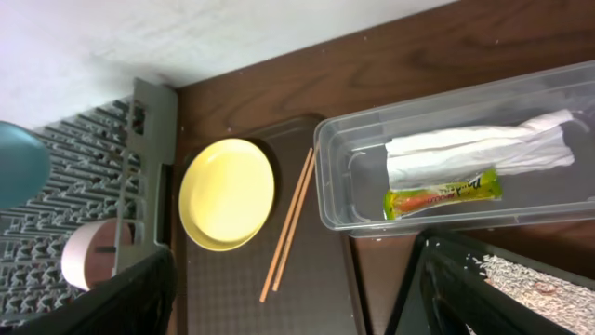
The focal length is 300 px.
[request] Which of the spot at column 458, row 276 or the spot at column 327, row 173 is the shorter distance from the camera?
(A) the spot at column 327, row 173
(B) the spot at column 458, row 276
[reply] B
[request] What's the length of the vector from the spot at column 327, row 173 to the spot at column 169, row 237?
(A) 33.5 cm
(B) 16.7 cm
[reply] A
[request] how far away is the spot at column 310, row 167 from the camera in this shot
(A) 46.5 cm
(B) 88.1 cm
(C) 166.7 cm
[reply] A
[request] Which one is more in the foreground, the spot at column 169, row 237 or the spot at column 585, row 161?
(A) the spot at column 169, row 237
(B) the spot at column 585, row 161
[reply] B
[request] Taking depth into account, what's the distance between the spot at column 458, row 276 and the spot at column 585, row 161?
(A) 38.2 cm
(B) 20.8 cm
[reply] A
[request] Find the depth of the spot at column 514, row 37.
(A) 67.3 cm
(B) 40.4 cm
[reply] B
[request] Report the depth value at the spot at column 568, row 36.
(A) 68.2 cm
(B) 38.0 cm
[reply] B
[request] distance the spot at column 568, row 36 and the spot at column 514, row 37
(A) 5.6 cm
(B) 8.6 cm
[reply] A
